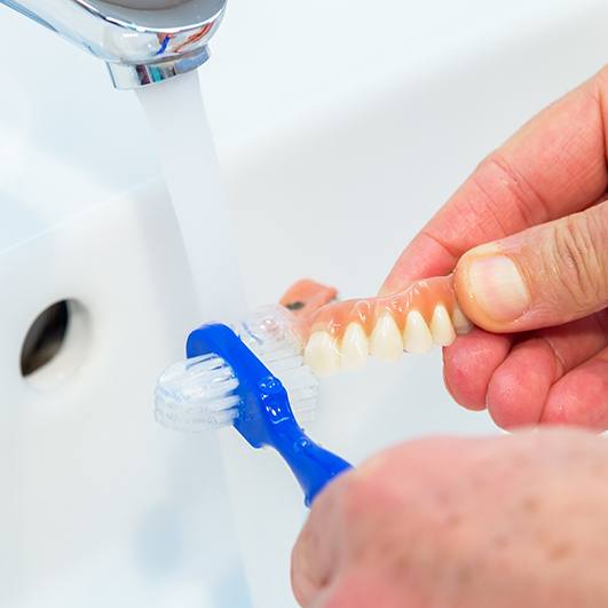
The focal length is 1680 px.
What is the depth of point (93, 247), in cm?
53.0
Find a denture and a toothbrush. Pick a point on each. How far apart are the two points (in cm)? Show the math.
Denture: at (373, 323), depth: about 49.6 cm
Toothbrush: at (251, 394), depth: about 48.3 cm
Difference in the image plane: about 4.1 cm
Depth difference = 49.6 - 48.3 = 1.3 cm
Distance = sqrt(difference in the image plane^2 + depth difference^2) = sqrt(4.1^2 + 1.3^2) = 4.3 cm
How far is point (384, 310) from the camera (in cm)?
49.8
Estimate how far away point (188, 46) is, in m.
0.458
